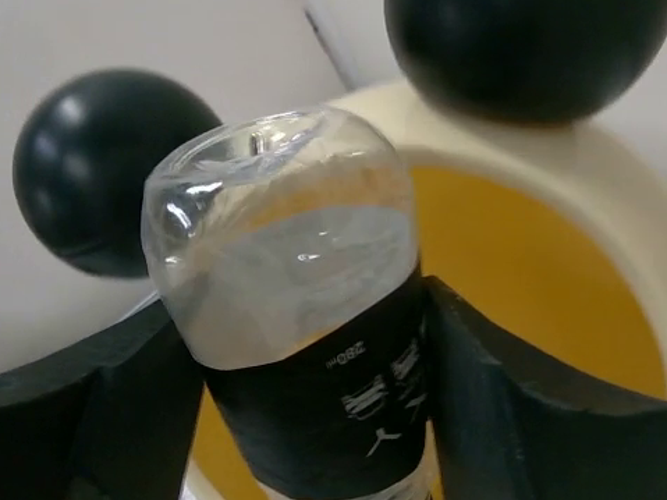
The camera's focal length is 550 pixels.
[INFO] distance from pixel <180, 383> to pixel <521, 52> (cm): 10.5
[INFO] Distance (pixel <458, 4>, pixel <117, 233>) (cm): 11.8
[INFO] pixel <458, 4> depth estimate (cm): 12.2
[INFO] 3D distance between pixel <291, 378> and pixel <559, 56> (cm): 9.1
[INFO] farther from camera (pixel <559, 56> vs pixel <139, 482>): pixel <559, 56>
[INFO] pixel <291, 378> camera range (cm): 10.7
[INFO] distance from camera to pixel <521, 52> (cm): 12.1
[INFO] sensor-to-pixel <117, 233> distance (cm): 16.9
